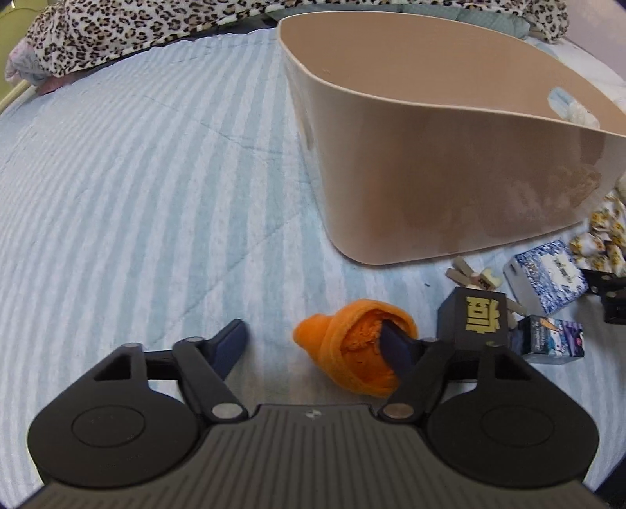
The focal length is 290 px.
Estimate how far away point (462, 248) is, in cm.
16.8
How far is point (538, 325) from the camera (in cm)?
12.8
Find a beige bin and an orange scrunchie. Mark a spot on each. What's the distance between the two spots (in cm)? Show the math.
Beige bin: at (435, 145), depth ~ 9.3 cm
Orange scrunchie: at (342, 343), depth ~ 12.2 cm
Gap across the image ~ 8.3 cm
Depth gap = 12.2 - 9.3 = 2.9 cm
Distance = sqrt(gap across the image**2 + depth gap**2) = sqrt(8.3**2 + 2.9**2) = 8.8 cm
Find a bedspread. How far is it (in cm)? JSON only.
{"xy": [159, 212], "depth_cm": 19.8}
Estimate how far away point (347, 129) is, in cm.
9.8
